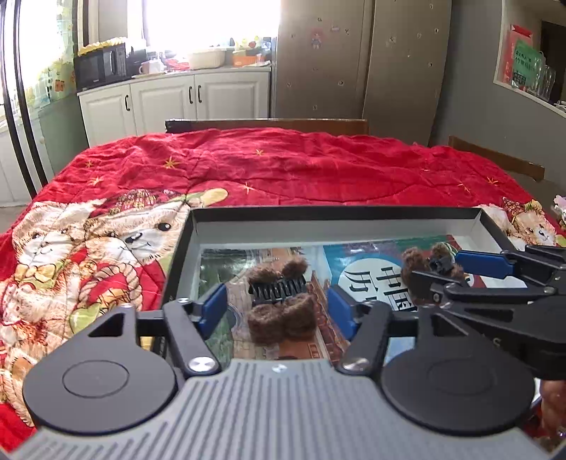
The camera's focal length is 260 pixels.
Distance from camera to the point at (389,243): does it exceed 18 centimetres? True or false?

true

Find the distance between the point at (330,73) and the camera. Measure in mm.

1084 millimetres

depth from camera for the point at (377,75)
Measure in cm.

108.6 centimetres

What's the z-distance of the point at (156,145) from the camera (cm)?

39.1 centimetres

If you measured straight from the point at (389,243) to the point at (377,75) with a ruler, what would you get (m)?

1.198 metres

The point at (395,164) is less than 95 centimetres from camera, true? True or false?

true

